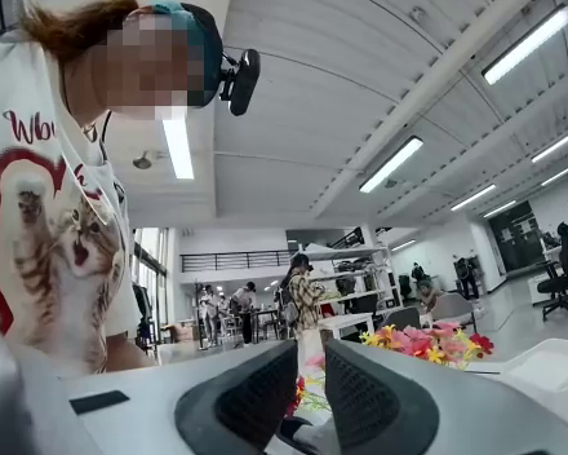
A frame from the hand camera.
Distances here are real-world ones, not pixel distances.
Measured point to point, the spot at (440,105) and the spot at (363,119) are 107 cm apart.
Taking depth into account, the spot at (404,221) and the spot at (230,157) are 430 cm apart.
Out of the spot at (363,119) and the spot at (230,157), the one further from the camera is the spot at (230,157).
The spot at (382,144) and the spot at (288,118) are 123 cm apart.
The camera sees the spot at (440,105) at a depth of 179 cm.
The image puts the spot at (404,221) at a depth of 441 cm.
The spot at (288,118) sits 208 cm from the camera.
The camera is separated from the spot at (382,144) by 224 cm.
